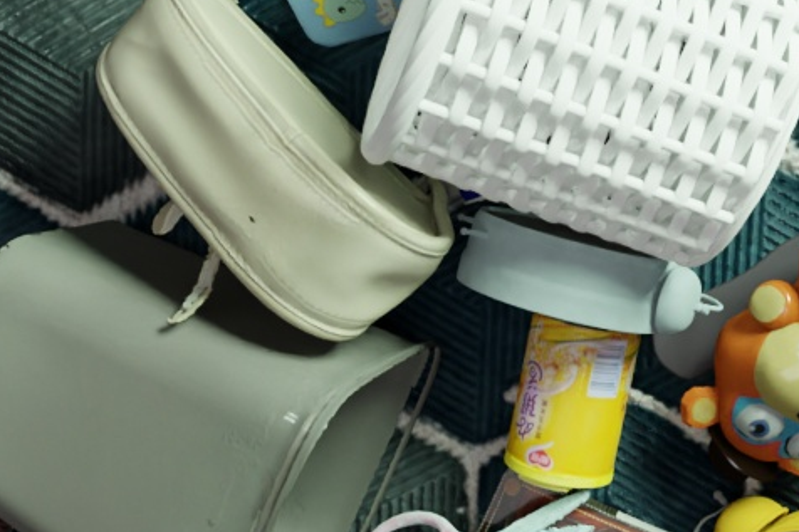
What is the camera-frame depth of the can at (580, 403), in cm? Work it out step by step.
Edges: (587, 327), (554, 491)
Actual size across the line of sight: about 10.1 cm
Size in the image = sqrt((587 - 554)^2 + (491 - 327)^2) = 167 px
Focal length: about 1540 px
Depth = focal length * actual size / size in the image = 1540 * 10.1 / 167 = 93.1 cm
